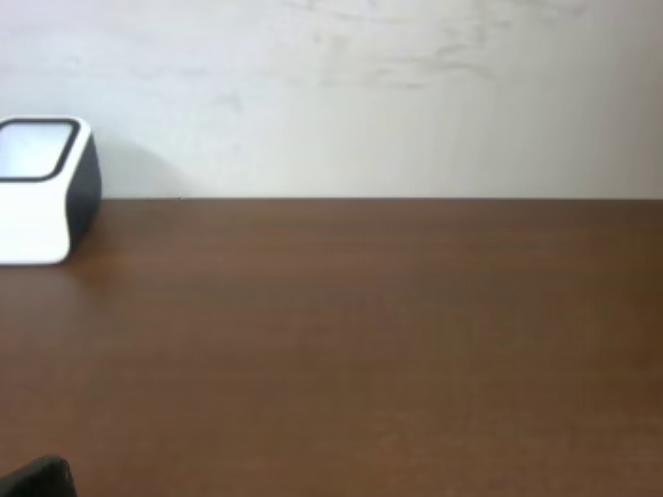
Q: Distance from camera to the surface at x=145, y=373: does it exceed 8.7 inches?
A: Yes
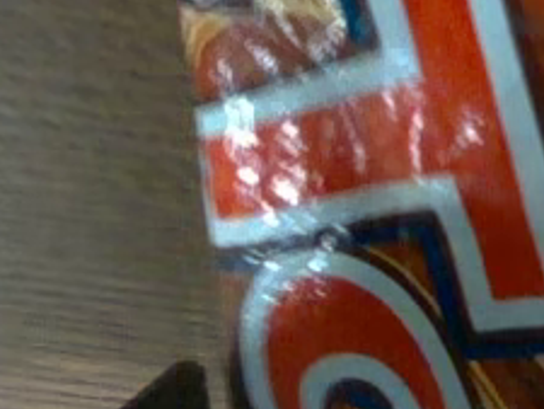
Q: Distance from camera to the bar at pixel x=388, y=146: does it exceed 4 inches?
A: No
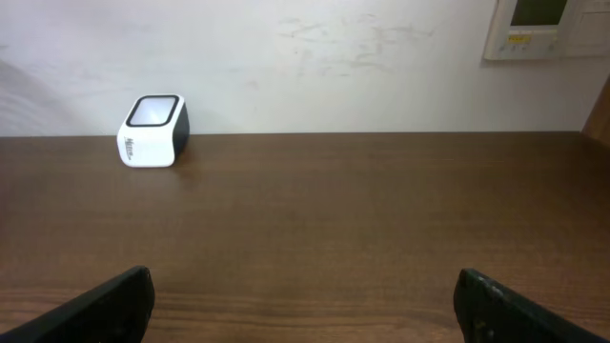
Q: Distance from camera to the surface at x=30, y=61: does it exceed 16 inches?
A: Yes
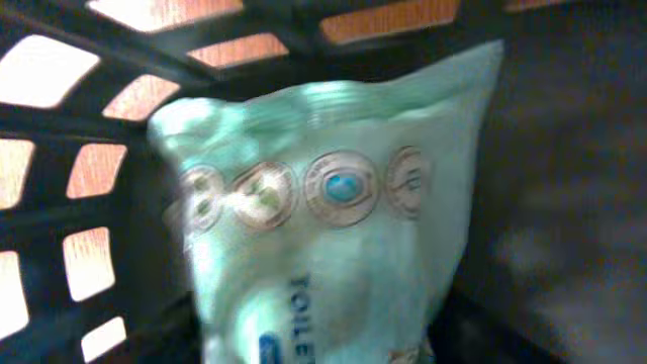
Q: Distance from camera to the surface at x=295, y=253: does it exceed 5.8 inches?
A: No
